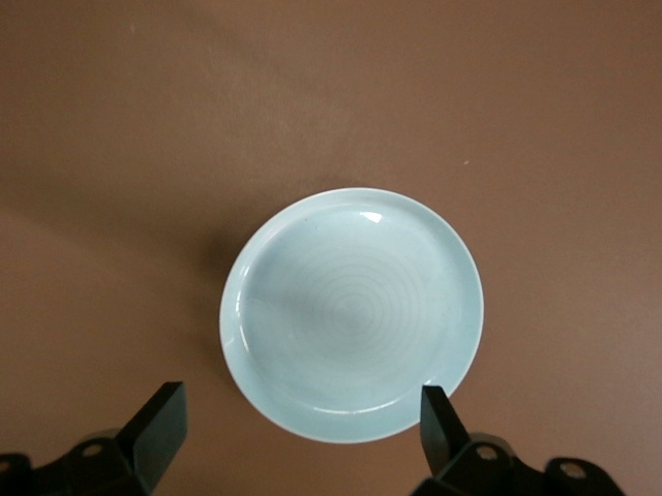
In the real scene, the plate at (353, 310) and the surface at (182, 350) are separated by 12.5 centimeters, point to point.
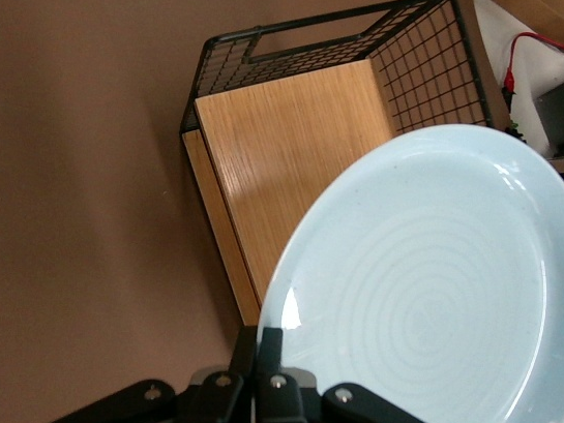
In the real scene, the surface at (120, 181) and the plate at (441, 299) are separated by 34.2 centimeters, point to point.
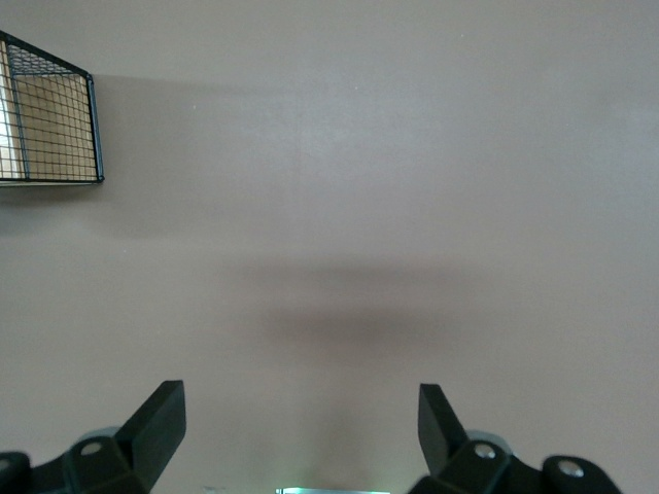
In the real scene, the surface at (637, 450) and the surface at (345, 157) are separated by 67.4 centimeters, point to point.
